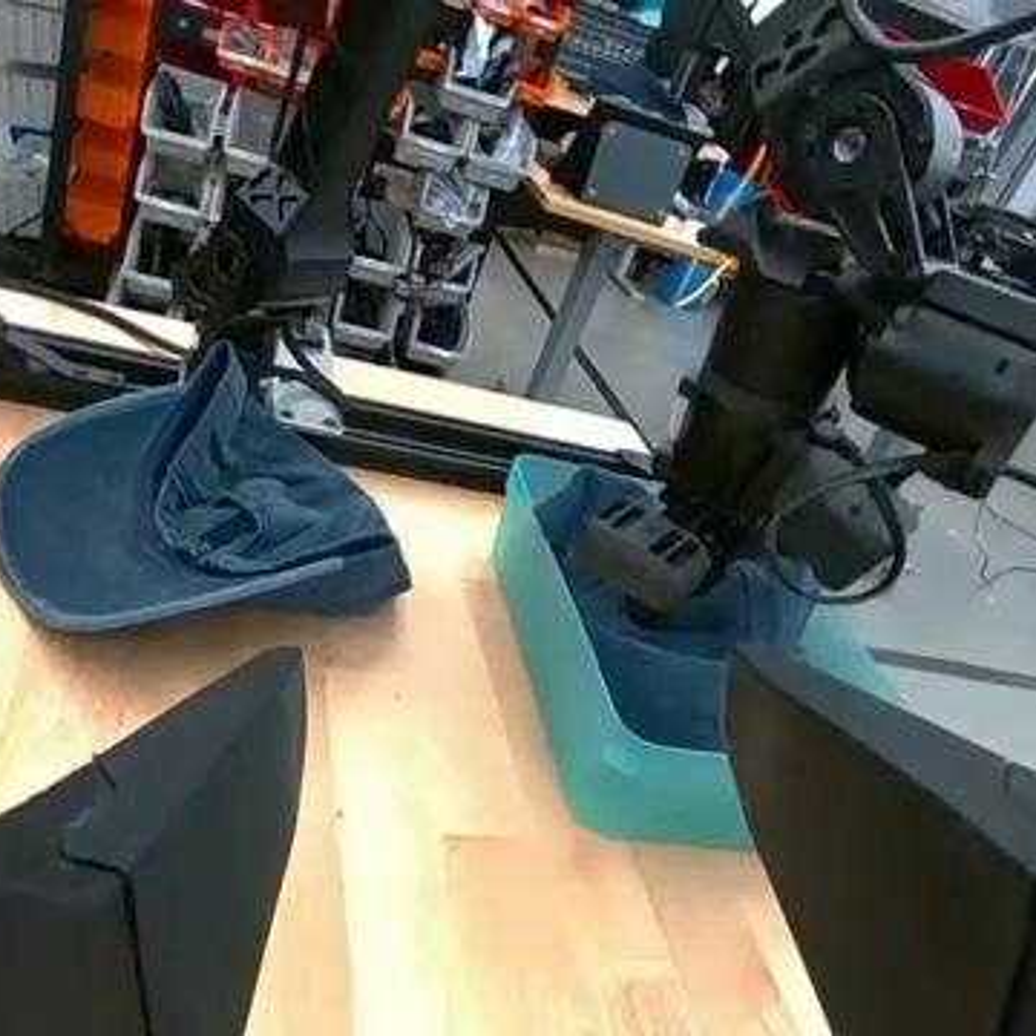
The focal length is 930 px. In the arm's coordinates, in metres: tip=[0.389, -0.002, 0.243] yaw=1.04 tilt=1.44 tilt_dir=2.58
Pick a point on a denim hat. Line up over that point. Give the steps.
Denim hat: at (174, 513)
Going straight down, the gripper lands: below the image
Offset right in the image ≈ -0.096 m
Offset up in the image ≈ 0.377 m
Image right, in the arm's axes = (cos(yaw), sin(yaw)) = (cos(1.04), sin(1.04)) = (0.506, 0.862)
Image up, in the arm's axes = (-sin(yaw), cos(yaw)) = (-0.862, 0.506)
Move = offset right × image right + offset up × image up = -0.096 × (0.506, 0.862) + 0.377 × (-0.862, 0.506) = (-0.374, 0.108) m
Target = tip + move = (0.389, -0.002) + (-0.374, 0.108) = (0.015, 0.106) m
Length of the move = √((-0.374)² + 0.108²) = 0.389 m
Lined up to begin with (within 0.02 m)? 0.389 ≥ 0.02, so no
